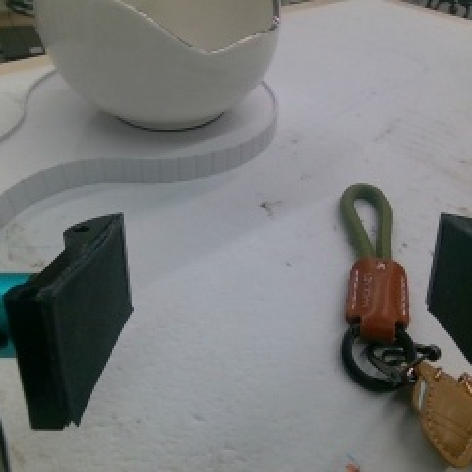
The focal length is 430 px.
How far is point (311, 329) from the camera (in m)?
0.171
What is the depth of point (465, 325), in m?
0.091
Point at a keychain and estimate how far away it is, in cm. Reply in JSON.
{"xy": [469, 427], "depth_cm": 13.4}
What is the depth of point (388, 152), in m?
0.283
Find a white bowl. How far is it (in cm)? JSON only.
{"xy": [164, 59], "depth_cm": 20.0}
